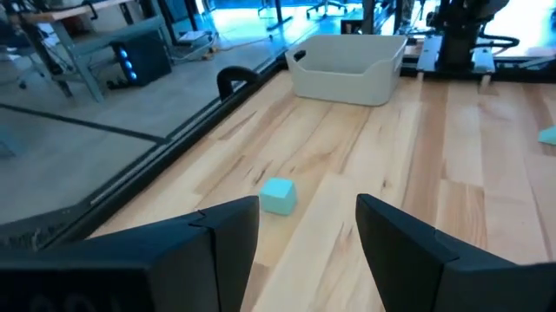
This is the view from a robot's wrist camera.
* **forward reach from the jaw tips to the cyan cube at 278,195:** 17.8 centimetres.
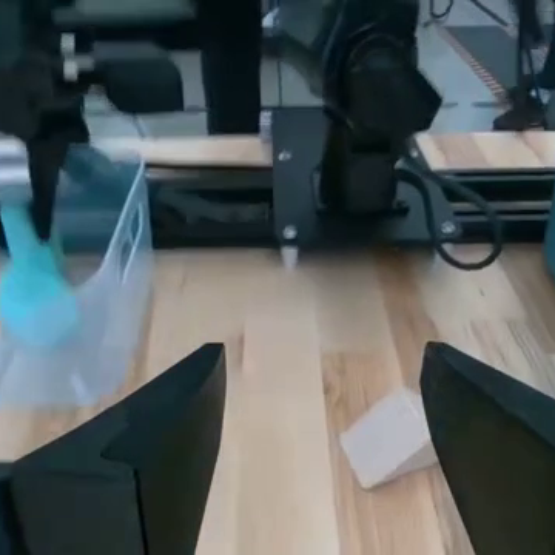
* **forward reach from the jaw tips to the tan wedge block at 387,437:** 8.5 centimetres.
